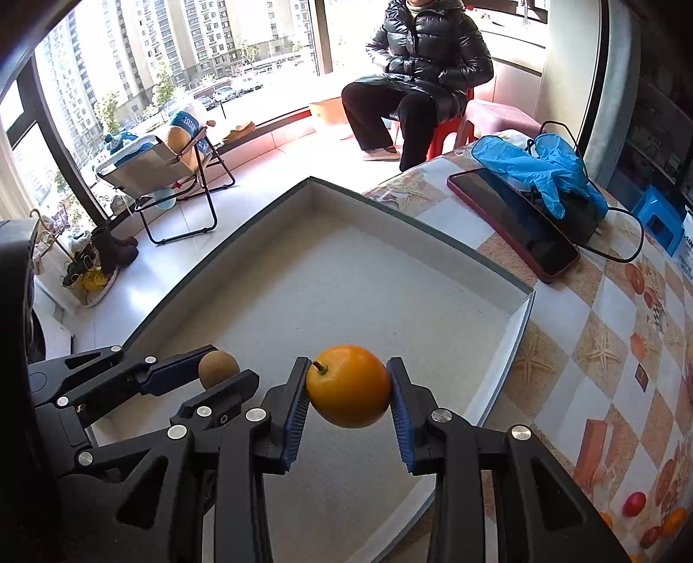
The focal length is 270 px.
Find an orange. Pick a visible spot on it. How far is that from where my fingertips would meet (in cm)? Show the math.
Where the fingertips would meet: at (351, 370), depth ≈ 12.9 cm
Orange: at (347, 382), depth ≈ 9.3 cm
Ahead = object depth - fingertip depth = 9.3 - 12.9 = -3.6 cm
Right of the fingertips ≈ -0.2 cm
Down from the fingertips ≈ -0.6 cm
Total distance = √(ahead² + right² + down²) = √((-3.6)² + (-0.2)² + (-0.6)²) = 3.7 cm
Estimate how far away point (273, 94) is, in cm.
145.2
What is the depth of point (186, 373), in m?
0.133
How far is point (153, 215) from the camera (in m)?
1.263
